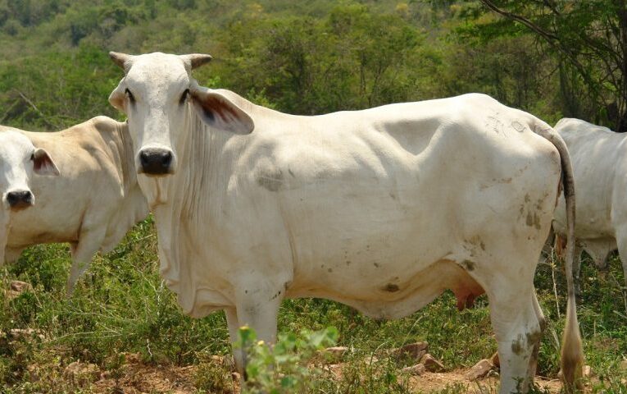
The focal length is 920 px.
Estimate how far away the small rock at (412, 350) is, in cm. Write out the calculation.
Endpoints: (391, 354), (427, 349)
Actual span ≈ 23.5 cm
Span in pixels = √((427 - 391)² + (354 - 349)²) = 36 px
Distance = focal length × actual span / span in pixels = 920 × 23.5 / 36 = 600.6 cm
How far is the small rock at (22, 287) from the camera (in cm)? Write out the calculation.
Endpoints: (10, 285), (32, 286)
Actual span ≈ 18.5 cm
Span in pixels = √((32 - 10)² + (286 - 285)²) = 22 px
Distance = focal length × actual span / span in pixels = 920 × 18.5 / 22 = 773.6 cm
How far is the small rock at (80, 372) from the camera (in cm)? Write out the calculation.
Endpoints: (64, 369), (99, 374)
Actual span ≈ 21.0 cm
Span in pixels = √((99 - 64)² + (374 - 369)²) = 35 px
Distance = focal length × actual span / span in pixels = 920 × 21.0 / 35 = 552.0 cm
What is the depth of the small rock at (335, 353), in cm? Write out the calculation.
Endpoints: (324, 353), (349, 350)
Actual span ≈ 15.5 cm
Span in pixels = √((349 - 324)² + (353 - 350)²) = 25 px
Distance = focal length × actual span / span in pixels = 920 × 15.5 / 25 = 570.4 cm
